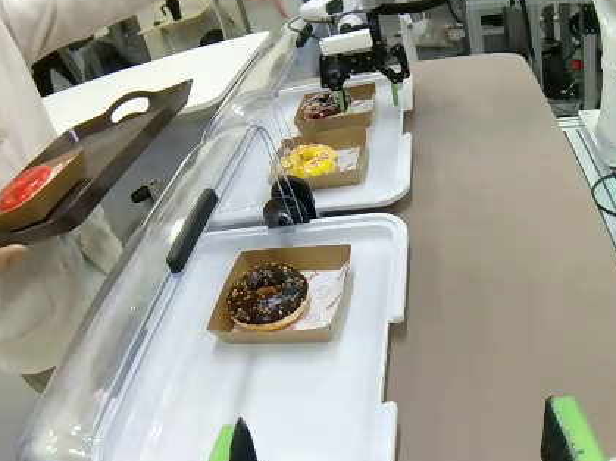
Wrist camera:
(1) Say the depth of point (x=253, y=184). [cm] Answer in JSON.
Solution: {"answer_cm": 81.4}
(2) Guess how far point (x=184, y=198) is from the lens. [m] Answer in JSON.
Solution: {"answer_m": 0.471}
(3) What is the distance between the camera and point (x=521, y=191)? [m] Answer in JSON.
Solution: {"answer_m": 0.664}
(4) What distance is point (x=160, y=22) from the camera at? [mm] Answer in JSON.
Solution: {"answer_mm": 4157}
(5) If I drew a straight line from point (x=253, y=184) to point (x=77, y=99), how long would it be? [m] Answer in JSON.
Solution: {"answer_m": 1.261}
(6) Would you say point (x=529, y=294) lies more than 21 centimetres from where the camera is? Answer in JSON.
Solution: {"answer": true}
